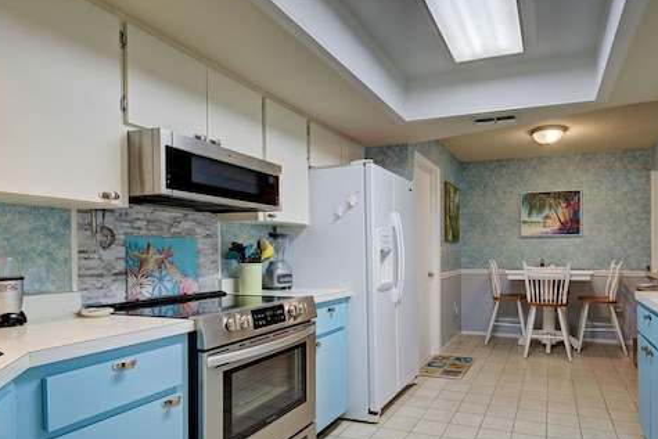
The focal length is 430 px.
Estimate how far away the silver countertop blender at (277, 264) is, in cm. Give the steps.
Edges: (278, 231), (277, 290)
True span ~ 36.9 cm
Span in pixels = sqrt((278 - 277)**2 + (290 - 231)**2) = 59 px
Distance from the camera = focal length * true span / span in pixels = 430 * 36.9 / 59 = 268.9 cm
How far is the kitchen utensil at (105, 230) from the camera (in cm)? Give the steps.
Edges: (100, 211), (113, 244)
True span ~ 15.6 cm
Span in pixels = sqrt((113 - 100)**2 + (244 - 211)**2) = 35 px
Distance from the camera = focal length * true span / span in pixels = 430 * 15.6 / 35 = 191.7 cm
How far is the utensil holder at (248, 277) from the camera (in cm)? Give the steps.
Edges: (250, 263), (250, 295)
True span ~ 19.0 cm
Span in pixels = 295 - 263 = 32 px
Distance from the camera = focal length * true span / span in pixels = 430 * 19.0 / 32 = 255.3 cm
